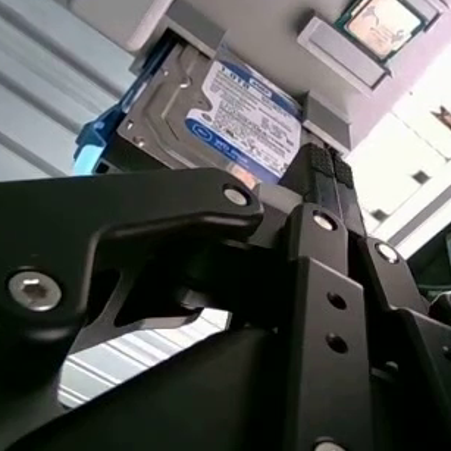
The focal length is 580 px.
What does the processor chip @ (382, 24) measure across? 3.6 cm
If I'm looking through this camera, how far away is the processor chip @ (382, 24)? 32.1 cm
